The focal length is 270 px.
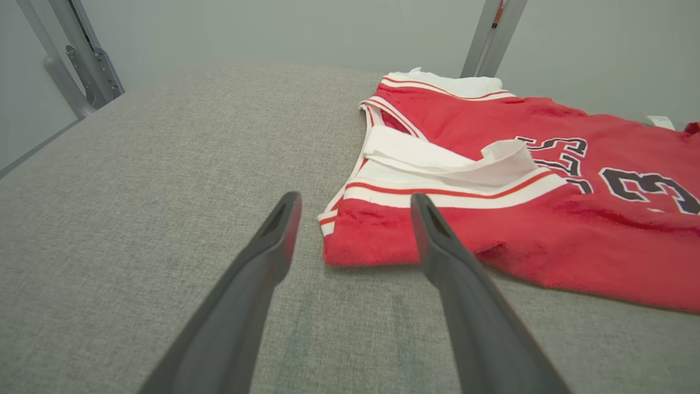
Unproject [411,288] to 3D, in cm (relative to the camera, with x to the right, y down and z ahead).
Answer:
(3.5, 5.2, 15.6)

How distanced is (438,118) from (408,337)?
8.02 inches

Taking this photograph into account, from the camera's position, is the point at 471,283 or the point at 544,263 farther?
the point at 544,263

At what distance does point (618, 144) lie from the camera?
263mm

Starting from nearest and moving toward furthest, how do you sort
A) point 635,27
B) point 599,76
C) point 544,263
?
point 544,263 → point 635,27 → point 599,76

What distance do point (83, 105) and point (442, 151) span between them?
3.207ft

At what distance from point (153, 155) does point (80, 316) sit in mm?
128

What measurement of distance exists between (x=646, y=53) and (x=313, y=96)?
2.529 feet

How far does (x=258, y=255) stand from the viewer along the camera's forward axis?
0.252ft

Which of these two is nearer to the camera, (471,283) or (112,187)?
(471,283)

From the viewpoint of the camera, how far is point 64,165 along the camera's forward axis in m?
0.212

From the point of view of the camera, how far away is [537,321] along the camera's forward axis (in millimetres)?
149

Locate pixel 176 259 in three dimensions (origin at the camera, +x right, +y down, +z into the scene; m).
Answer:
(-0.102, 0.037, 0.159)

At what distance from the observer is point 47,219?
17.4 cm

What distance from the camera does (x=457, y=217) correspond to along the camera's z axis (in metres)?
0.162

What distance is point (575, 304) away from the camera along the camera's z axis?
0.508ft

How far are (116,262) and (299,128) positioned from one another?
0.166 meters

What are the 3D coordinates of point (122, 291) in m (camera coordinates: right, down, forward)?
(-0.125, 0.052, 0.146)

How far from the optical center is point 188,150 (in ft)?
0.733

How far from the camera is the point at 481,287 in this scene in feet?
0.222

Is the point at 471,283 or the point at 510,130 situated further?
the point at 510,130

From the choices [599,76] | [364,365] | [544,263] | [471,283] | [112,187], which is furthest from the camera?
[599,76]

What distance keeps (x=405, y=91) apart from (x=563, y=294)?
23.3 cm
